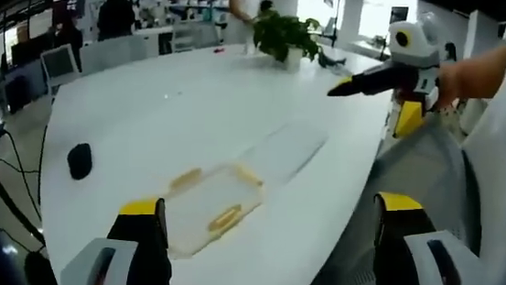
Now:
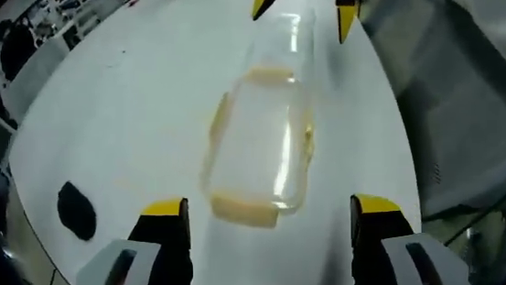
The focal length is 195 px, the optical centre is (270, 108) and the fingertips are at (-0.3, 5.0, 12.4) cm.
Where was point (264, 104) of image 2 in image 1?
[224, 192]
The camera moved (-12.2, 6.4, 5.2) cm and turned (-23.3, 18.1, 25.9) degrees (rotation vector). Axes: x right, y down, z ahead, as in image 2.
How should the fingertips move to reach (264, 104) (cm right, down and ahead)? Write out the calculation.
Match in image 1: (224, 192)
Lens distortion: small
With the camera's turn undone = (224, 192) rotated by (23.3, -18.1, -25.9) degrees = (188, 139)
Shift in x = 188 - 264 = -76 px
Pixels from centre = 188 - 270 = -82 px
Depth = (focal length * move right - pixels from centre * move ahead) / shift = (195 * (-12.2) - (-82) * 5.2) / (-76) = (-2379 - (-426.4)) / (-76) = -1952.6 / (-76) = 25.7 cm
Right of the camera = (x - centre x) * depth / focal length = (264 - 270) * 25.7 / 195 = -0.8 cm
Down from the camera = (y - centre y) * depth / focal length = (104 - 108) * 25.7 / 195 = -0.5 cm
From the fingertips = (right, down, depth) - fingertips = (-0.8, -0.5, 25.7) - (-0.3, 5.0, 12.4) = (-0.5, -5.5, 13.3) cm
Between the fingers? no
